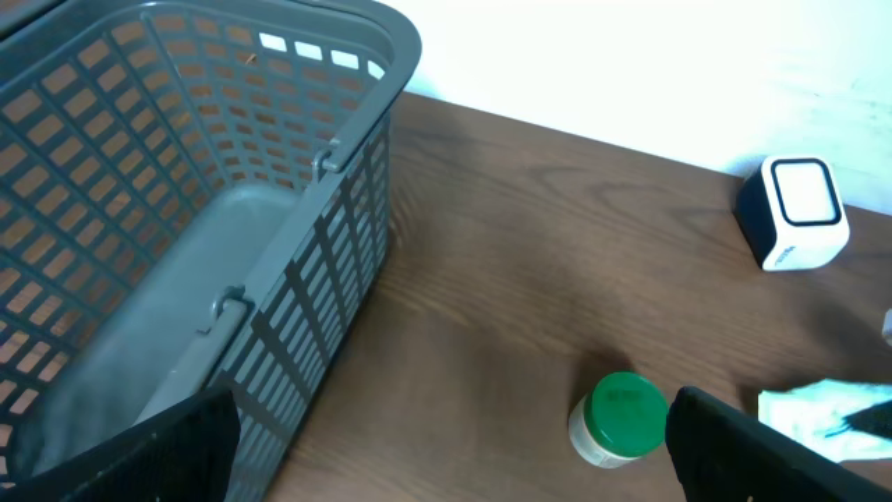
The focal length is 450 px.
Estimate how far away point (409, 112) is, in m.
0.698
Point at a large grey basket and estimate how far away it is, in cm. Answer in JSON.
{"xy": [197, 109], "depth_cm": 46.2}
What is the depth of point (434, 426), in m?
0.446
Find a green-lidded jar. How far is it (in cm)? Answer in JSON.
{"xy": [618, 417], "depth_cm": 37.3}
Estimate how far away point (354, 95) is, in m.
0.396
